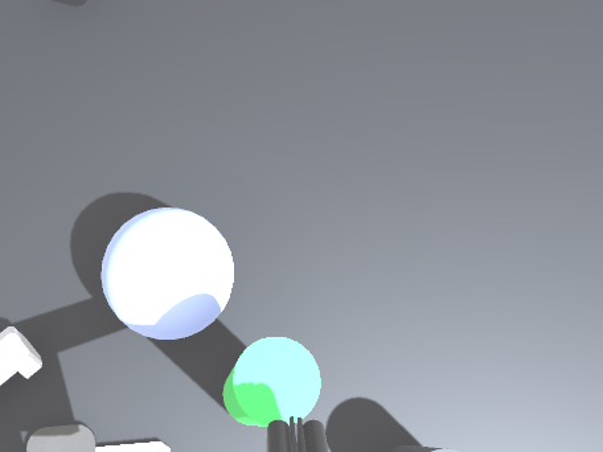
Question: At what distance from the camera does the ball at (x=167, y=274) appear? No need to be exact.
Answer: The depth at the ball at (x=167, y=274) is 0.19 m.

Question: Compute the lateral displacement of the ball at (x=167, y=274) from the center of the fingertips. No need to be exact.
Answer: The sideways correction needed to align the end effector with the ball at (x=167, y=274) is 0.03 m to the left.

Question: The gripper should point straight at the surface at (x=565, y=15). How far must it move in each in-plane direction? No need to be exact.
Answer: Relative to where the gripper currently aims, the surface at (x=565, y=15) lies 0.12 m to the right and 0.08 m up.

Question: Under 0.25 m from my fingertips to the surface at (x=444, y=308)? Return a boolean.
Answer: True

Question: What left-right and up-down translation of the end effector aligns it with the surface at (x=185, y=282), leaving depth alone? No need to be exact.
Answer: You point straight at the surface at (x=185, y=282) after moving 0.03 m to the left and 0.01 m up.

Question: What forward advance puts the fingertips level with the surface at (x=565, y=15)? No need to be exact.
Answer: The approach-axis offset between the TCP and the surface at (x=565, y=15) is 0.18 m.

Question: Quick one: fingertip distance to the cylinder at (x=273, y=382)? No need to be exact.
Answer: The cylinder at (x=273, y=382) is located 0.02 m from the end effector's fingertips.

